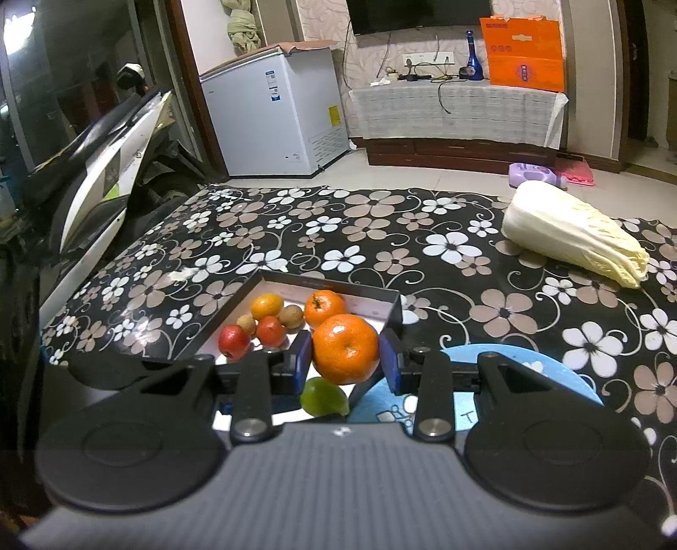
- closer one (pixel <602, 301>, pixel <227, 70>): Pixel <602, 301>
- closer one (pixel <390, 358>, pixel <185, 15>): Pixel <390, 358>
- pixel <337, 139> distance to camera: 216 cm
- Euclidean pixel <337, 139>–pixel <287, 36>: 96 cm
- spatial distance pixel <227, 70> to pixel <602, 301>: 222 cm
